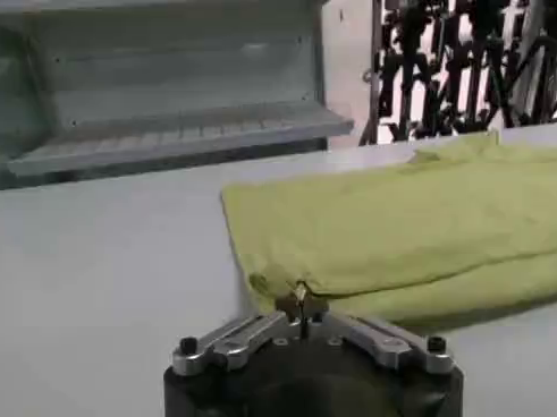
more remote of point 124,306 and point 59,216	Point 59,216
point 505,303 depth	253 mm
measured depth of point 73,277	319 mm
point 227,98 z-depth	1306 mm
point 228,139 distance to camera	1006 mm
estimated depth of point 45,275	324 mm
